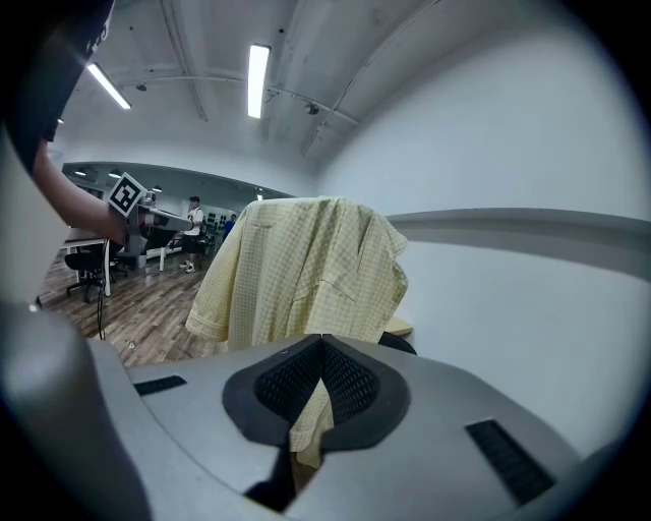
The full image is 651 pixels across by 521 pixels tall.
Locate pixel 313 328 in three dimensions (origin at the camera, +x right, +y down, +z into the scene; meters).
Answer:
(-0.012, 0.071, 0.151)

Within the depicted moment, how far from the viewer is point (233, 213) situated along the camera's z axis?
436.1 cm

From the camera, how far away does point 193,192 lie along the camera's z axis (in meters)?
3.73

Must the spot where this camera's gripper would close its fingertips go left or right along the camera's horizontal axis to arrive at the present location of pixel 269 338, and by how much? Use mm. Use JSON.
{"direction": "left", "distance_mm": 64}

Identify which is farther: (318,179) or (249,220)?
(318,179)

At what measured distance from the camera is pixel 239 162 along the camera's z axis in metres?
2.74

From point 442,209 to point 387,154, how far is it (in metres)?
0.86

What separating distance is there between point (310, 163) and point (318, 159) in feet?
0.76

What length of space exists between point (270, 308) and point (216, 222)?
5444 mm

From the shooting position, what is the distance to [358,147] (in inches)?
67.86

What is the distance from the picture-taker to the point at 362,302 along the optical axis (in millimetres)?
187

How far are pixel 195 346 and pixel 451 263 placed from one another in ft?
7.08

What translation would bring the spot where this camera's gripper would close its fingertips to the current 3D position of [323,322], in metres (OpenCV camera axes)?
(0.005, 0.012, 0.047)

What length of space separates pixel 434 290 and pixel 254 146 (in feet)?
13.24

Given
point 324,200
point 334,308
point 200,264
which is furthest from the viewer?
point 200,264

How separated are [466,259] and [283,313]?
949 millimetres

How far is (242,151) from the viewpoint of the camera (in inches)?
106.50

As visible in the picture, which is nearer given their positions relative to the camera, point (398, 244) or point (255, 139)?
point (398, 244)

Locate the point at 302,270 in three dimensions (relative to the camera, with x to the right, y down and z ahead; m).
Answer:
(-0.027, 0.012, 0.177)

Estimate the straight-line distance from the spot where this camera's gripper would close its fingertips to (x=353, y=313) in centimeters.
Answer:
7.6

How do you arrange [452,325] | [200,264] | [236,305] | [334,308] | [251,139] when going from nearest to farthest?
[334,308]
[236,305]
[452,325]
[251,139]
[200,264]

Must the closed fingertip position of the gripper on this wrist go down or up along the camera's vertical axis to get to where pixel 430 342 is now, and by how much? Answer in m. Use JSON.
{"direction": "down", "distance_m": 0.461}

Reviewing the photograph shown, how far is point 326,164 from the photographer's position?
2.86m

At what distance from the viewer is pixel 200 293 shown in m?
0.27

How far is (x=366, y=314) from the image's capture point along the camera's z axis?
0.628 feet

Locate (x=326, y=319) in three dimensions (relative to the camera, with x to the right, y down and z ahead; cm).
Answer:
(0.0, 6.2, 15.5)

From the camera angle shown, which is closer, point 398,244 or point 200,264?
point 398,244
